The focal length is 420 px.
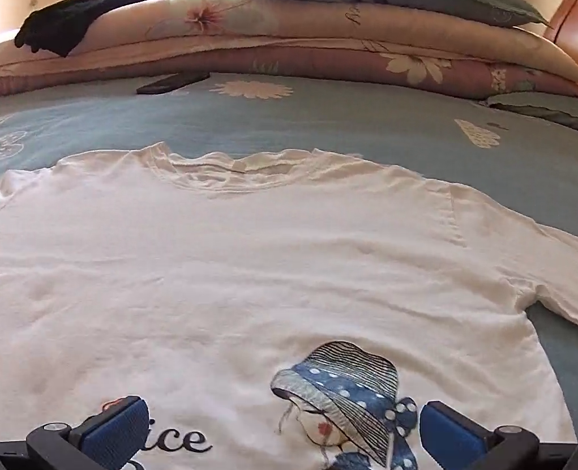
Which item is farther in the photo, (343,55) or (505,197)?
(343,55)

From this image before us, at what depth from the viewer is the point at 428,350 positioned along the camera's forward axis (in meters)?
0.21

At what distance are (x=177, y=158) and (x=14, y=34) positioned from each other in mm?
922

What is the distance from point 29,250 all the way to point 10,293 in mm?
53

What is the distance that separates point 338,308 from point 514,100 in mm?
862

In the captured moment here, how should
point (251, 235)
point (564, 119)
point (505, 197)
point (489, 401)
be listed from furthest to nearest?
point (564, 119) > point (505, 197) > point (251, 235) > point (489, 401)

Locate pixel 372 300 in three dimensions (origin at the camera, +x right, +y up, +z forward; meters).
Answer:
(0.050, -0.039, 0.250)

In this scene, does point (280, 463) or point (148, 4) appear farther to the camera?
point (148, 4)

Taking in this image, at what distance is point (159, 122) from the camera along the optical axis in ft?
1.84

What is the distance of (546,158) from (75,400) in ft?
2.13

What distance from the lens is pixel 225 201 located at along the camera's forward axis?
36.2 cm

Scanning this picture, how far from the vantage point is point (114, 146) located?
476 millimetres

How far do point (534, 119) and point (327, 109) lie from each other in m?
0.52

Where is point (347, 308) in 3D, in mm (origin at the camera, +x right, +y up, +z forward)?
(35, -43, 245)

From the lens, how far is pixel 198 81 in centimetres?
83.1

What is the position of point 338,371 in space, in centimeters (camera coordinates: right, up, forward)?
(2.5, -6.8, 20.5)

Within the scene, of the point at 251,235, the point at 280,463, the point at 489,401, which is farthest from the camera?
the point at 251,235

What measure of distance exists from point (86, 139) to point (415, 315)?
475mm

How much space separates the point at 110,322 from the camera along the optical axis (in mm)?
228

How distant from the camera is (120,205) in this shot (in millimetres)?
354

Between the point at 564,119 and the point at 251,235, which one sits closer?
the point at 251,235

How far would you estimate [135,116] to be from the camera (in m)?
0.59

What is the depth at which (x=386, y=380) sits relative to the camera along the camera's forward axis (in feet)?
0.65
